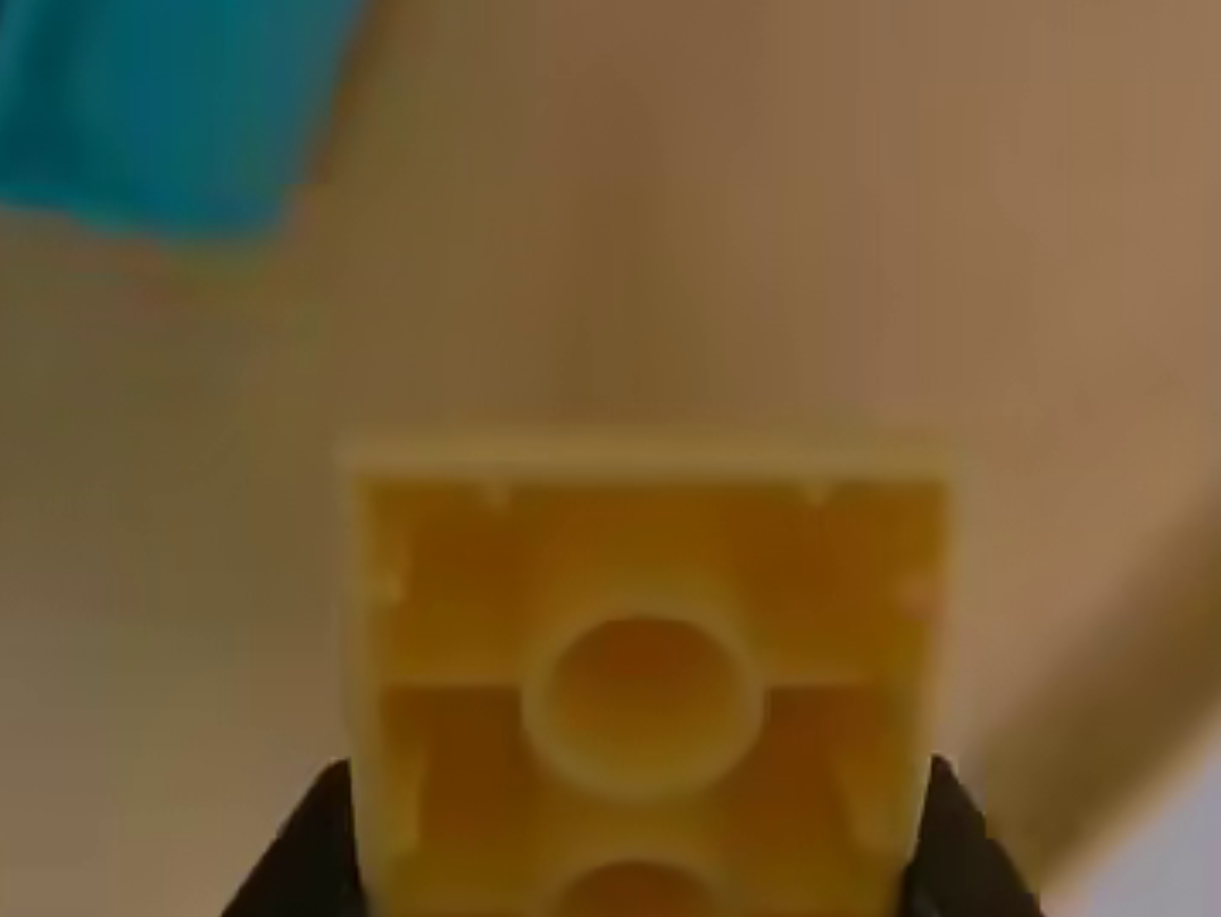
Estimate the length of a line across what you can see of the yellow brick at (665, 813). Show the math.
Real size ≈ 3.0 cm
Endpoints: (355, 810), (915, 817)
Apparent size = sqrt((915 - 355)^2 + (817 - 810)^2) = 560 px
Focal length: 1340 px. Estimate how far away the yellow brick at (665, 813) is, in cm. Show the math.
Depth = focal length * real size / apparent size = 1340 * 3.0 / 560 = 7.2 cm
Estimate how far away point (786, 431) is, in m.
0.114
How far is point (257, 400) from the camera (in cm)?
10.9
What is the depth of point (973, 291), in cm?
11.2
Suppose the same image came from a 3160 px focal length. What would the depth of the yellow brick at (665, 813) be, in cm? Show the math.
Depth = focal length * real size / apparent size = 3160 * 3.0 / 560 = 16.9 cm
